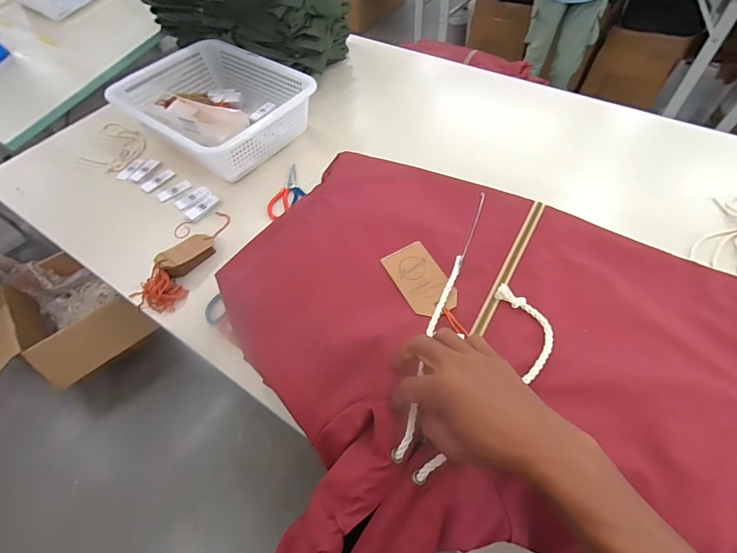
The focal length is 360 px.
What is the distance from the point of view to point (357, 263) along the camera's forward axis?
1.464 feet

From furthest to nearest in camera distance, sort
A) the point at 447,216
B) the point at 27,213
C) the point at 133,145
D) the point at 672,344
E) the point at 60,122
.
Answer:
the point at 60,122 > the point at 133,145 > the point at 27,213 > the point at 447,216 > the point at 672,344

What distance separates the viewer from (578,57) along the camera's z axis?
73.72 inches

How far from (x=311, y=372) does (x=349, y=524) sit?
0.463ft

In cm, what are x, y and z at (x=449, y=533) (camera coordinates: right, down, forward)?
(7.2, 22.9, 32.2)

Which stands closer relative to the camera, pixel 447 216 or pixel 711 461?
pixel 711 461

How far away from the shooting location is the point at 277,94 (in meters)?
1.023

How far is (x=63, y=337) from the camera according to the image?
1.214 metres

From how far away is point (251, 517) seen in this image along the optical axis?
118.2 cm

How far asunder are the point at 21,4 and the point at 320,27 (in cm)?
124.5

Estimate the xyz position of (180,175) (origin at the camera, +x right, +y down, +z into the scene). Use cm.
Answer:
(-47.4, -25.5, 91.0)

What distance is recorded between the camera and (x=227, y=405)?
1375mm

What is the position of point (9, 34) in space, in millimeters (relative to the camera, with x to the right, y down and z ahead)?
(-1380, -930, 1387)

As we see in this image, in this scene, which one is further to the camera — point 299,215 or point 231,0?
point 231,0

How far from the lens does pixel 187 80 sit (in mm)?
1062

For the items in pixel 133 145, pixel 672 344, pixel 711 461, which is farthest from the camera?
pixel 133 145

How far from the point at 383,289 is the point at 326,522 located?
238mm

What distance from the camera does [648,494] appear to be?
31.0cm

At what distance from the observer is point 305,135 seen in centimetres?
100.7

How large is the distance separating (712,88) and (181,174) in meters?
2.715

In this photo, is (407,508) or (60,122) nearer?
(407,508)

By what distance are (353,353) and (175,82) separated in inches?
41.86

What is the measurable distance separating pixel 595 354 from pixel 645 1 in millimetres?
2450
